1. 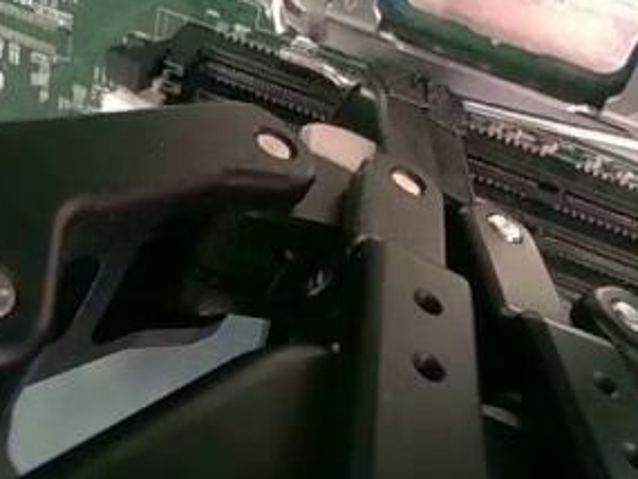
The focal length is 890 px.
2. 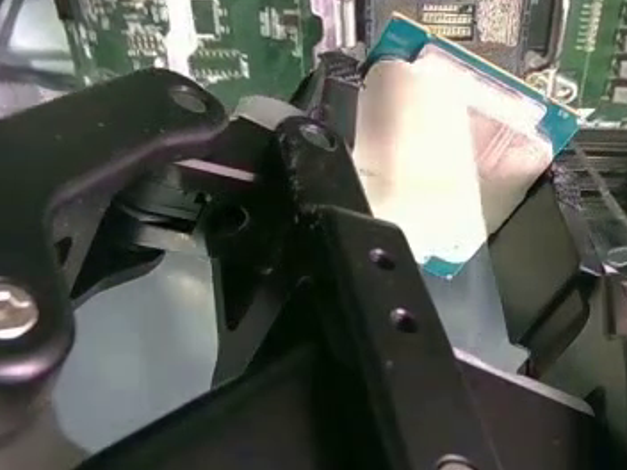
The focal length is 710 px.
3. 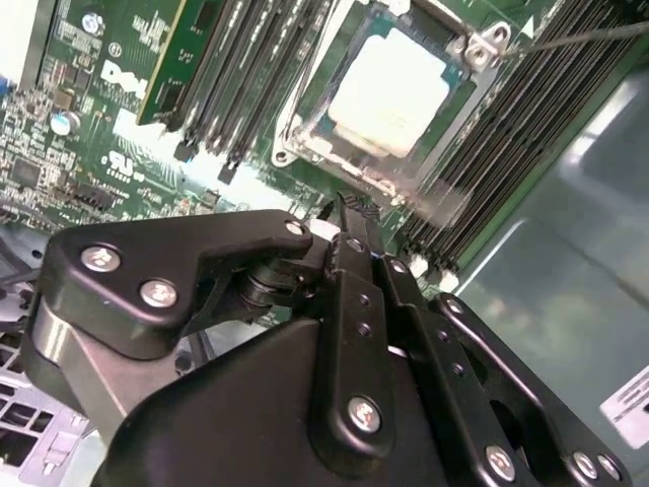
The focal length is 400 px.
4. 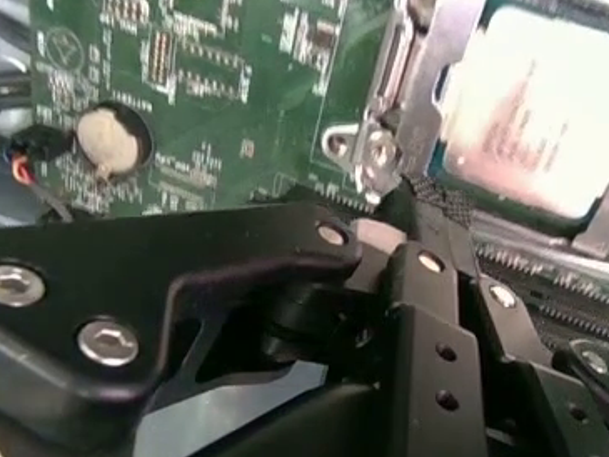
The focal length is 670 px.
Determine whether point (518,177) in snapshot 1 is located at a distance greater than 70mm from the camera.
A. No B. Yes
B.
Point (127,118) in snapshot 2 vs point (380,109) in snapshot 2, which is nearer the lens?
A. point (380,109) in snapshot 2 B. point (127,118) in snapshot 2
B.
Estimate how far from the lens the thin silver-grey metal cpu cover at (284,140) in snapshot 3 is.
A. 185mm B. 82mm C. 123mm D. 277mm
A.
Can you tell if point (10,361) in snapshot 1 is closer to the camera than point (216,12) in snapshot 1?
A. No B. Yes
B.
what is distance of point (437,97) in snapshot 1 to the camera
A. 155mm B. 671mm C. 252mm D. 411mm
A.
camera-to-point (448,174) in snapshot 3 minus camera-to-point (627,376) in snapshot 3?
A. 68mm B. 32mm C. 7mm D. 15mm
A.
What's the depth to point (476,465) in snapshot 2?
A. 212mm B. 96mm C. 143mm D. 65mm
D.
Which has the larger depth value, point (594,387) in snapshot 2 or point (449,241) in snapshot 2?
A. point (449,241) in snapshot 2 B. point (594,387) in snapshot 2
A.
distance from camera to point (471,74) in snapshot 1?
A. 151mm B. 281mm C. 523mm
A.
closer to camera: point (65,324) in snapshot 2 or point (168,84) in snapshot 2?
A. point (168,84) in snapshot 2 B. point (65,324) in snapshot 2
B.
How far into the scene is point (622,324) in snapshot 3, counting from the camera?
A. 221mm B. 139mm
B.
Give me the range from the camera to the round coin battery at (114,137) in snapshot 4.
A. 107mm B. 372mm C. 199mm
C.
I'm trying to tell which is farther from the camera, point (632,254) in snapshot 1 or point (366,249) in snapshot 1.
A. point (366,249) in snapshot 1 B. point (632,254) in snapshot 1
B.
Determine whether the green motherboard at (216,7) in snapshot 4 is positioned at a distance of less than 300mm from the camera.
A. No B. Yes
B.
